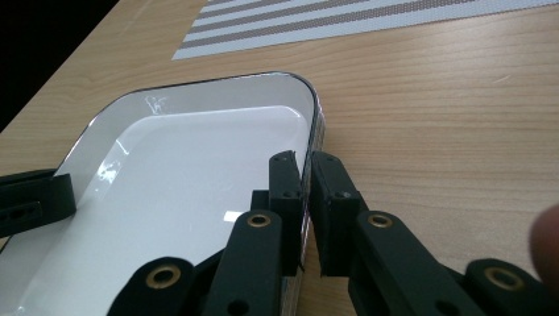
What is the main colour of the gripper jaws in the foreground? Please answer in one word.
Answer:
Black
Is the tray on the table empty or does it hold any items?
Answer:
It is empty.
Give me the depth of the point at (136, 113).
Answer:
19.6 centimeters
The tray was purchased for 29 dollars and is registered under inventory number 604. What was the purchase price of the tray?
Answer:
The tray was purchased for 29 dollars.
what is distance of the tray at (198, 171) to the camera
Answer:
16.3 centimeters
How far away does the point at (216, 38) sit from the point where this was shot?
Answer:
24.9 centimeters
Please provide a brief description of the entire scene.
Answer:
A shallow white tray with a dark rim rests on a light wooden table, and a striped mat lies behind it. The black jaws of a gripper are positioned at the edge of the tray in the foreground. Another black object is visible at the left side of the view.
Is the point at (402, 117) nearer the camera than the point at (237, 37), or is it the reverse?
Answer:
The point at (402, 117)
